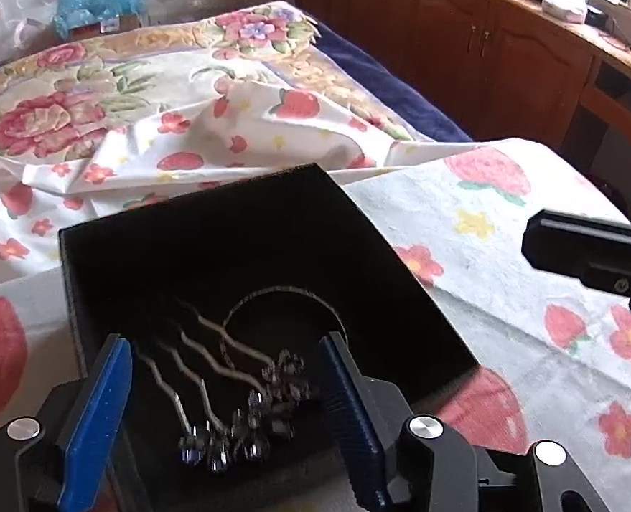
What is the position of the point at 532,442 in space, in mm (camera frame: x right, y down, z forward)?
(113, 92, 189)

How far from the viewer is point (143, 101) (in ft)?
2.83

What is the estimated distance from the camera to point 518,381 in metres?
0.21

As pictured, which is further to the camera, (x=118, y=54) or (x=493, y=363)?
(x=118, y=54)

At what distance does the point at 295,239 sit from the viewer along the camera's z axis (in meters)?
0.23

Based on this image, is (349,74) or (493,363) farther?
(349,74)

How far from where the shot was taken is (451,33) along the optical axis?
1337mm

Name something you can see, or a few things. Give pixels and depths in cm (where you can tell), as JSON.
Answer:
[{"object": "black open jewelry box", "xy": [147, 240], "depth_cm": 18.6}, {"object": "thin bangle", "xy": [283, 300]}]

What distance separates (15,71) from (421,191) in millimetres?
1143

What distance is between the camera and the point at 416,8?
1413 mm

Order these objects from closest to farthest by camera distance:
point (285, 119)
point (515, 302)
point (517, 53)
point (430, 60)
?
point (515, 302), point (285, 119), point (517, 53), point (430, 60)

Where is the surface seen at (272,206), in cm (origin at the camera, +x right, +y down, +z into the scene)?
(-2.0, -2.3, 21.0)

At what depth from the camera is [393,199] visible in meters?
0.29

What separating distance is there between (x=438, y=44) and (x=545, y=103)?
0.46m

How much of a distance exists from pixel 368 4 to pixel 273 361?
70.34 inches

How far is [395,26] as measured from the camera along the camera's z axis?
1.53 meters

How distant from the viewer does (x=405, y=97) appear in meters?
1.00

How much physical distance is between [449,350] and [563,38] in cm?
126.3
